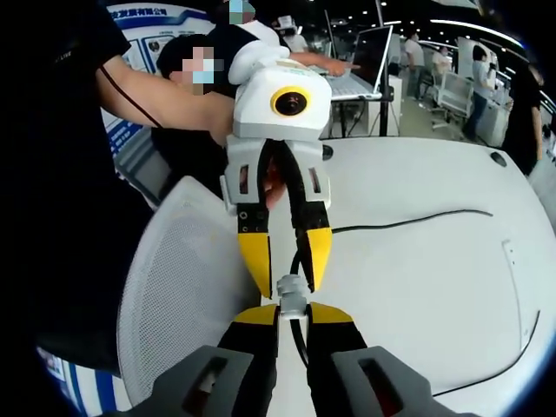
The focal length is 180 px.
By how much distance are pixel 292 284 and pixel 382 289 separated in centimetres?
21.3

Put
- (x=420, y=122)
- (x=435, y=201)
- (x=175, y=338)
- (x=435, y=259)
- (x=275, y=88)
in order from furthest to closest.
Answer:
(x=420, y=122) → (x=435, y=201) → (x=435, y=259) → (x=175, y=338) → (x=275, y=88)

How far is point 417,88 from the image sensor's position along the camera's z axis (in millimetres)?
2342

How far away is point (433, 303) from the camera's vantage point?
0.205 m

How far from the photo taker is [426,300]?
21.4 centimetres

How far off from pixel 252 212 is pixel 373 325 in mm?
244

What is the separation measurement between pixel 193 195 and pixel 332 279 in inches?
11.18

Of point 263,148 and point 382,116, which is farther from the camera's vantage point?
point 382,116

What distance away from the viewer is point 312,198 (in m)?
0.141

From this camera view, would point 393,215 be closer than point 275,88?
No

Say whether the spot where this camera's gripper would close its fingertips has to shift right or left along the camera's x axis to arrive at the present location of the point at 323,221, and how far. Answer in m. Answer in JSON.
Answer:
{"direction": "right", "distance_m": 0.024}

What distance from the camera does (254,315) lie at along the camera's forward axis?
0.287 feet

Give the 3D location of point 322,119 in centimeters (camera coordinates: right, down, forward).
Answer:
(2.8, -7.6, 12.8)

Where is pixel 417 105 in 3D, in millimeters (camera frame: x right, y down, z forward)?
(2537, -2147, 2397)

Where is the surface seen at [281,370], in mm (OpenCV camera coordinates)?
(-8, 228, 201)

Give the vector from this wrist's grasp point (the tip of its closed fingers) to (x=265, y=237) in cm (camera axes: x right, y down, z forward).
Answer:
(-1.9, -4.7, 0.0)

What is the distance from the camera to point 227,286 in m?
0.313

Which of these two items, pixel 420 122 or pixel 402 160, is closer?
pixel 402 160

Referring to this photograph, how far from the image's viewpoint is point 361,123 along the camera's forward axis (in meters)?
1.892

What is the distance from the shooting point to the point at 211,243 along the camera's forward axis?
1.078 ft

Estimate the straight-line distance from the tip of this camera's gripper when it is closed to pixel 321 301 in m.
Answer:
0.162

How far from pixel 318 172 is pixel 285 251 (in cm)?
20.9

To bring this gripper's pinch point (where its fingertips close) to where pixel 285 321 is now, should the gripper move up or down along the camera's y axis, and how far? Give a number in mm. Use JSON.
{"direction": "down", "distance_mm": 101}

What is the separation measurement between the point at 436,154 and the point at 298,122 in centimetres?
56.9

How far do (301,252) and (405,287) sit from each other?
8.89 inches

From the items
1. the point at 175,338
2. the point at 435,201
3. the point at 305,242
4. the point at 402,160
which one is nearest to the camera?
the point at 305,242

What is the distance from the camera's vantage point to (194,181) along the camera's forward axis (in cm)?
30.4
